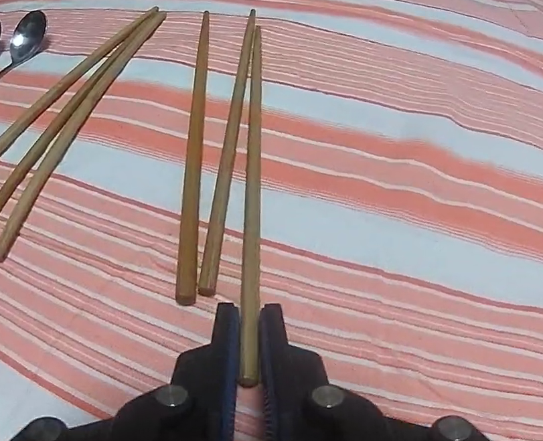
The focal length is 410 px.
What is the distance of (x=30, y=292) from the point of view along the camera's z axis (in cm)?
12.9

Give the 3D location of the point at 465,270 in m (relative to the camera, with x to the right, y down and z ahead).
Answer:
(0.074, 0.019, 0.145)

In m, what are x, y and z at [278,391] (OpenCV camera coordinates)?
(0.002, 0.037, 0.084)

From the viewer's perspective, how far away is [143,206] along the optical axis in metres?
0.16

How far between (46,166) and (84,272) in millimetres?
65

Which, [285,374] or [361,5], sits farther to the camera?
[361,5]

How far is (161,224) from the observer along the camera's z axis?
0.500 ft

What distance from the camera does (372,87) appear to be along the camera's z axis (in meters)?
0.22

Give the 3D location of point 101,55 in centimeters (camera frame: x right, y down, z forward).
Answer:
(-11.1, -10.9, 23.9)

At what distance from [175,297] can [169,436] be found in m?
0.07

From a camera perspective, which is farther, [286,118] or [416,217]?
[286,118]

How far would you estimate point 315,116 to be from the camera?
202mm

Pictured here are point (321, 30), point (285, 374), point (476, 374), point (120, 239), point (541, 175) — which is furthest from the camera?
point (321, 30)

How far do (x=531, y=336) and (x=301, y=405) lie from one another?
100 mm

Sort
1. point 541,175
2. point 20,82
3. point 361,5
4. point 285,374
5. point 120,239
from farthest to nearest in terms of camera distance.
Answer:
point 361,5 > point 20,82 > point 541,175 > point 120,239 > point 285,374

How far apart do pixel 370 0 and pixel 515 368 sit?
323 millimetres

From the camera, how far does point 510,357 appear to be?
12.0 cm

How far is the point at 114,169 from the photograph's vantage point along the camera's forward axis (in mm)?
171

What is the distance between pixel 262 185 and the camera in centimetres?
16.9

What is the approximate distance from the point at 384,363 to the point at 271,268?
0.05 meters

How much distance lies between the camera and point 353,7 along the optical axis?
308 mm

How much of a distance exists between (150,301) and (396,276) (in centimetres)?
8.6

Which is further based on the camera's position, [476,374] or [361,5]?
[361,5]
